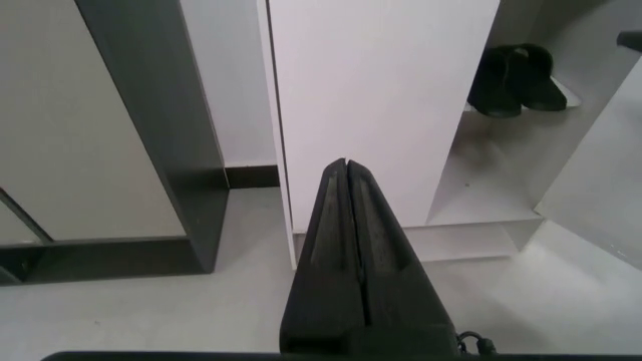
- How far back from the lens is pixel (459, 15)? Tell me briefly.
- It's about 11.6 inches away.
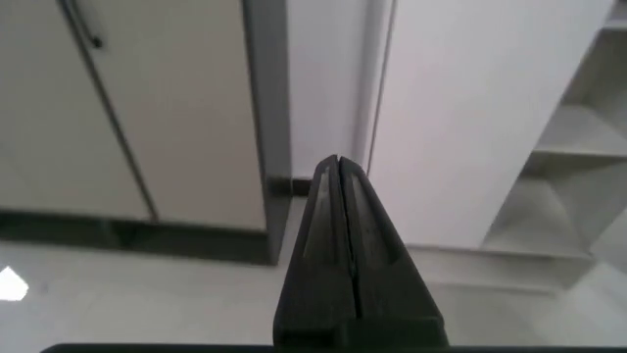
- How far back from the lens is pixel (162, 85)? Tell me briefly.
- It's about 15.5 inches away.
